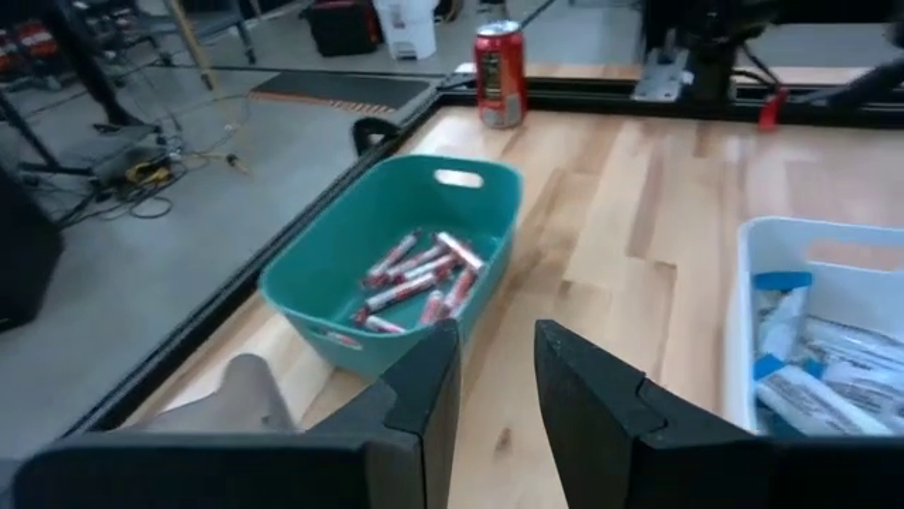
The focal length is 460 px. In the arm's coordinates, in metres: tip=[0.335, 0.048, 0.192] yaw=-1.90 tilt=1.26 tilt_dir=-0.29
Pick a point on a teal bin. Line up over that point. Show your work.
Teal bin: pixel (389, 269)
Where the gripper would land: below the picture
Offset right in the picture ≈ -0.091 m
Offset up in the picture ≈ 0.247 m
Picture right, in the arm's axes = (cos(yaw), sin(yaw)) = (cos(-1.90), sin(-1.90)) = (-0.323, -0.946)
Picture up, in the arm's axes = (-sin(yaw), cos(yaw)) = (0.946, -0.323)
Move = offset right × picture right + offset up × picture up = -0.091 × (-0.323, -0.946) + 0.247 × (0.946, -0.323) = (0.263, 0.006) m
New position = tip + move = (0.335, 0.048) + (0.263, 0.006) = (0.598, 0.054) m
Length of the move = √(0.263² + 0.006²) = 0.263 m
Lined up before moving (within 0.02 m)? 0.263 ≥ 0.02, so no
